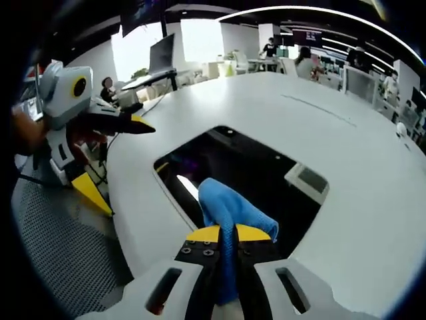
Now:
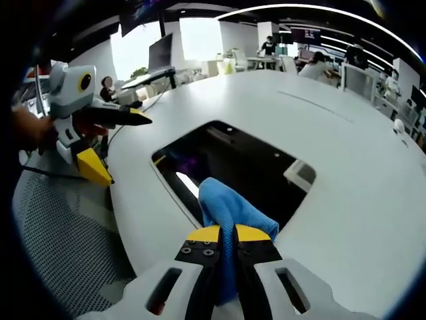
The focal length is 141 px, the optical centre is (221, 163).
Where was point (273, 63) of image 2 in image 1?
[274, 65]
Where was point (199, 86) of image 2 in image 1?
[200, 88]
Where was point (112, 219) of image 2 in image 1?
[111, 227]
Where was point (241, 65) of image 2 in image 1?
[242, 66]
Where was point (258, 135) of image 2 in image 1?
[262, 142]
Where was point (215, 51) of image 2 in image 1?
[216, 53]
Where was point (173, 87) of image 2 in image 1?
[174, 88]
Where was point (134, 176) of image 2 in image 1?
[134, 183]
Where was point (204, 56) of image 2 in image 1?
[204, 57]
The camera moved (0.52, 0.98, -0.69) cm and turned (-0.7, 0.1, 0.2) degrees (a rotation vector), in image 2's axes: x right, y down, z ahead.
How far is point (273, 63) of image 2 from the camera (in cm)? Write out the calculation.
Same point in image 1: (274, 65)
Lens distortion: too large to triangulate
Depth by eye ≈ 320.8 cm
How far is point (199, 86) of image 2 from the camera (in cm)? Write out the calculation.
Same point in image 1: (200, 88)
Lens distortion: too large to triangulate
Depth by eye ≈ 58.5 cm
